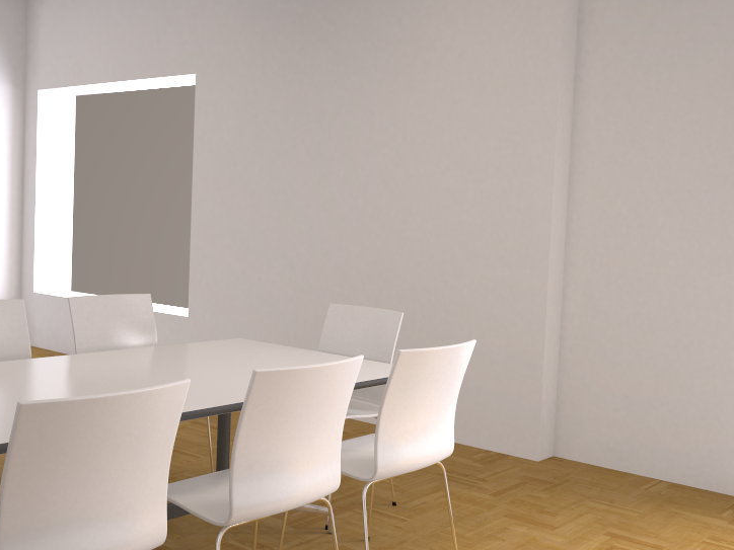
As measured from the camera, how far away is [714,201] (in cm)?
471

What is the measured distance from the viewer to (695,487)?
189 inches

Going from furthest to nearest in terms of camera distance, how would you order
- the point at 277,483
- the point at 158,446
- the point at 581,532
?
the point at 581,532, the point at 277,483, the point at 158,446

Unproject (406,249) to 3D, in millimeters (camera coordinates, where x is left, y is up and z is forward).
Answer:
(-254, 164, 5816)

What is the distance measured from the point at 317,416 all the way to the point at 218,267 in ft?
14.3

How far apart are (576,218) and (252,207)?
2.57 metres

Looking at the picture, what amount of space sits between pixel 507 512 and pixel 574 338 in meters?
1.35

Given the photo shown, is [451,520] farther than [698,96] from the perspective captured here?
No

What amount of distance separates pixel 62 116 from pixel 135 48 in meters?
1.61

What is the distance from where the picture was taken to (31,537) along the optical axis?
2.13 m

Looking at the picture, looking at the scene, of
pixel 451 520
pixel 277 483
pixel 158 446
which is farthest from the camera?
pixel 451 520

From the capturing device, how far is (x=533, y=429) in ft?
17.2

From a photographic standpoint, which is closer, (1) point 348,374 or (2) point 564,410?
(1) point 348,374

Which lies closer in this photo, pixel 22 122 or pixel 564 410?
pixel 564 410

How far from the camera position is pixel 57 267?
8.92 metres

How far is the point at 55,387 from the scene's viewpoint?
3213mm

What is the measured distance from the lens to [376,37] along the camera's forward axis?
19.5ft

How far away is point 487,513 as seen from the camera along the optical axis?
425cm

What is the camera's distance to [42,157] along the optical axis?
8712 millimetres

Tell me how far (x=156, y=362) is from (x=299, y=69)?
318 cm

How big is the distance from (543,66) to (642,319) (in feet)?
5.09

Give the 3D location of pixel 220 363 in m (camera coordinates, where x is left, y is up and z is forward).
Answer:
(0.63, -0.38, 3.87)

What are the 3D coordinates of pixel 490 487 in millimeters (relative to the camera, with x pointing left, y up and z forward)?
(-642, -1108, 4664)
